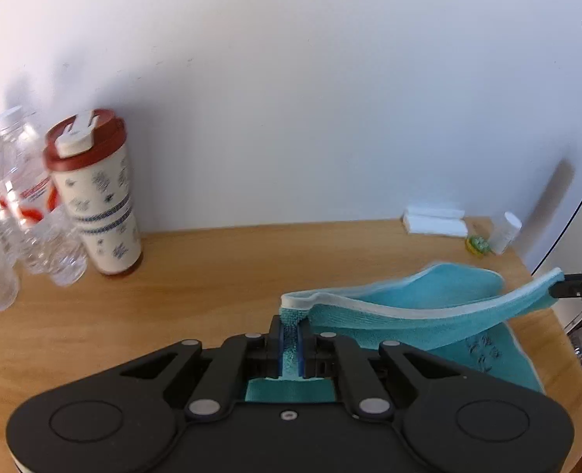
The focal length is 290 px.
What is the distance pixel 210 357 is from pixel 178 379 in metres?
0.017

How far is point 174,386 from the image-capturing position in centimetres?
6.7

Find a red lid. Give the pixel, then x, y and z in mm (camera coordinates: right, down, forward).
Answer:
(110, 141), at (-151, -82, 203)

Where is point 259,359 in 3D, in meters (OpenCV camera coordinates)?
(-0.011, 0.041, 0.092)

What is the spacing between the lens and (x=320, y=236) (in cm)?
39.5

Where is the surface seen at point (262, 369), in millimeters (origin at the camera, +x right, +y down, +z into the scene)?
(-10, 46, 93)

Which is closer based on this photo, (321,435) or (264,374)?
(321,435)

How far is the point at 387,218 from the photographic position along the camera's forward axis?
436 millimetres

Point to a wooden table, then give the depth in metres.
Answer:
[196,280], 0.324 metres

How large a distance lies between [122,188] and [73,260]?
0.134m

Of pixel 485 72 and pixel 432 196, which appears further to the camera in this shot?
pixel 432 196

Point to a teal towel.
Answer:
(427, 318)

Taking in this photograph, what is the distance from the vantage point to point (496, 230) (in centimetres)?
39.5

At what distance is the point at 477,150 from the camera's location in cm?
37.2

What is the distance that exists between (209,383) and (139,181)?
31.3cm

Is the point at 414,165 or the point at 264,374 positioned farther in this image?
the point at 414,165

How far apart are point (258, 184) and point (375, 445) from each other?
0.333 metres

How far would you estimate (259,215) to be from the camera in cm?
38.8

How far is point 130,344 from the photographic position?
25.6 centimetres

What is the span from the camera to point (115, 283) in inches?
12.01
